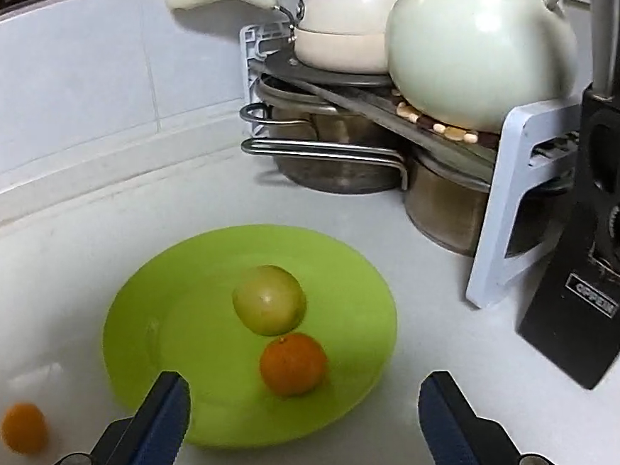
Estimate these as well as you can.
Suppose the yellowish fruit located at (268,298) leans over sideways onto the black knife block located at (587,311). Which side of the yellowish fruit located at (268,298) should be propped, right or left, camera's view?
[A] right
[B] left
A
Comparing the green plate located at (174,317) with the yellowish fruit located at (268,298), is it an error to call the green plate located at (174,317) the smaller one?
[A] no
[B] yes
B
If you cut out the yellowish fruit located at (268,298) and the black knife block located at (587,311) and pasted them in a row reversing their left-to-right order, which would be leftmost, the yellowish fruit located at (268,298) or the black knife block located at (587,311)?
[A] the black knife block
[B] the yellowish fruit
A
